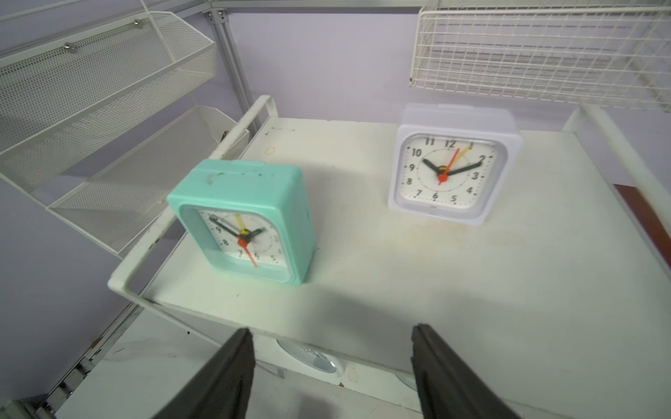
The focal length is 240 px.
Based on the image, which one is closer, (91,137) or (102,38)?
(91,137)

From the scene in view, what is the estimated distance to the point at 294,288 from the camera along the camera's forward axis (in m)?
0.140

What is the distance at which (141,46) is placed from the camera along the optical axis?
1.412 feet

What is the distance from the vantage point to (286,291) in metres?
0.140

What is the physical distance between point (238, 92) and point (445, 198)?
69.7 centimetres

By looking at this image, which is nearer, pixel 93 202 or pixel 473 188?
pixel 473 188

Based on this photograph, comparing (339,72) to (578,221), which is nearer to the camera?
(578,221)

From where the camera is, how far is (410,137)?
130 millimetres

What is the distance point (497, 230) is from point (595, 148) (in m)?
0.122

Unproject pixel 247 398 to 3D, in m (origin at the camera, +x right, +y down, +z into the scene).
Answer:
(-0.031, 0.066, 0.086)

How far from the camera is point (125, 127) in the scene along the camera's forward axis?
34.6cm

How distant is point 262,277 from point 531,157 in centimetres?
22.1

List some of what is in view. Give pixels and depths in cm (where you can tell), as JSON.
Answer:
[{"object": "white square clock", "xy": [453, 164], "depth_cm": 13.7}, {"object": "mint green clock", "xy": [243, 221]}]

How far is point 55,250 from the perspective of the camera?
0.409 m

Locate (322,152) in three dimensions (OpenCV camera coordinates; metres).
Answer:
(-0.008, -0.045, 0.219)

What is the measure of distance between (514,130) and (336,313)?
0.411 feet

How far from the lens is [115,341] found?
0.472 meters

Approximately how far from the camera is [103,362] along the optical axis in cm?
44.0
